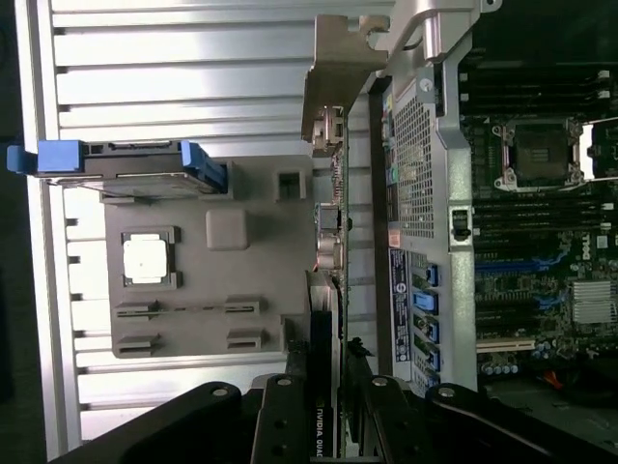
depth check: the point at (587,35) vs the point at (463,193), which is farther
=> point at (587,35)
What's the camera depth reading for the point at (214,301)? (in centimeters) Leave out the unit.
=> 40.3
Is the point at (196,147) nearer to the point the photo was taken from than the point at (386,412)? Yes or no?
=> No.
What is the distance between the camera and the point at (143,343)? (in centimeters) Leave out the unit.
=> 37.6
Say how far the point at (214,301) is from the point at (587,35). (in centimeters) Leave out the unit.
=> 42.5
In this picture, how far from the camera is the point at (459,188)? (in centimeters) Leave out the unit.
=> 24.5
